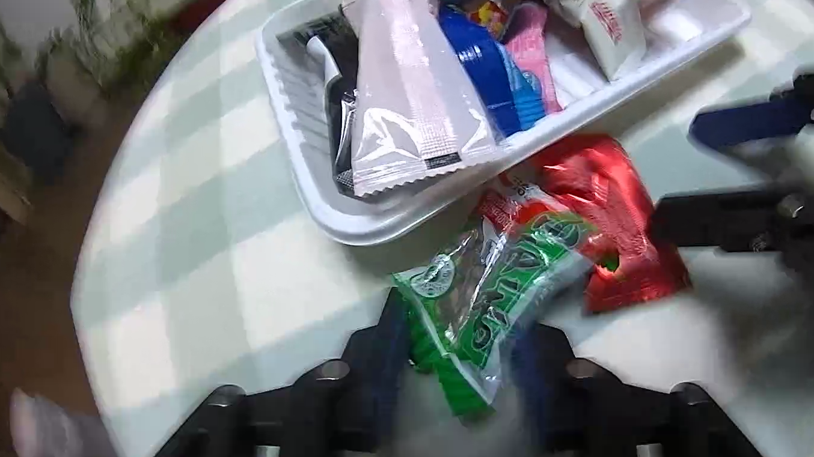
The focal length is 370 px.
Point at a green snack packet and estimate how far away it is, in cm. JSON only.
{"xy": [522, 247], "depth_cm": 11.3}
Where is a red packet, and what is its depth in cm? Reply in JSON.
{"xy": [586, 171], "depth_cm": 12.8}
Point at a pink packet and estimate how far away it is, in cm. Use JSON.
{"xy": [526, 35], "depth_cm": 16.3}
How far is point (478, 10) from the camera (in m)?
0.16
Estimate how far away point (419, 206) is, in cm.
11.0
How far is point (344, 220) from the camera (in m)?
0.11
